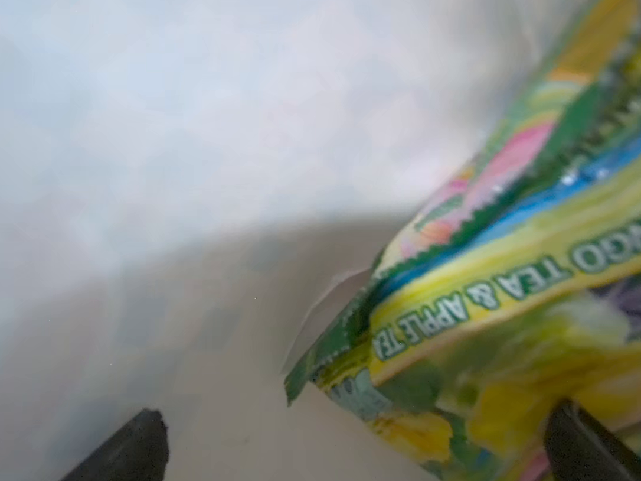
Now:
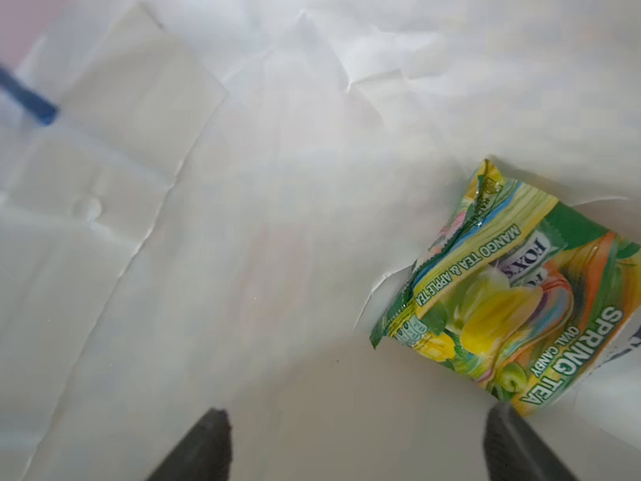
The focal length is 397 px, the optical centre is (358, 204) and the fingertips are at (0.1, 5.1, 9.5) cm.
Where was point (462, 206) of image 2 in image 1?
[537, 108]
